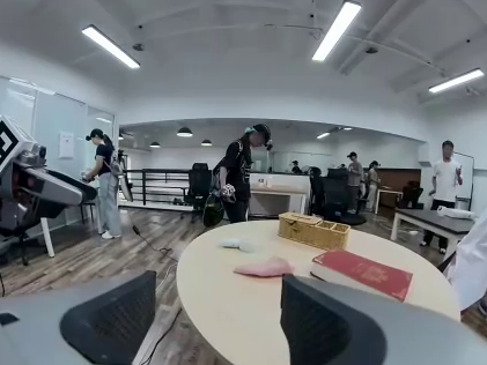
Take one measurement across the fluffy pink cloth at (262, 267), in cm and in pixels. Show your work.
Real span ≈ 16.4 cm
Opposite edges: (237, 267), (292, 267)
Span in pixels = 292 - 237 = 55 px
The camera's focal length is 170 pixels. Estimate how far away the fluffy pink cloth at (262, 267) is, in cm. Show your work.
Depth = focal length × real span / span in pixels = 170 × 16.4 / 55 = 50.7 cm
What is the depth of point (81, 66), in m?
2.47
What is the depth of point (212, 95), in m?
3.61
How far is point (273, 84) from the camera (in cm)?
339.6
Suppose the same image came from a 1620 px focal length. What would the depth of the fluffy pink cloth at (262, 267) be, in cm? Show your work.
Depth = focal length × real span / span in pixels = 1620 × 16.4 / 55 = 483.1 cm
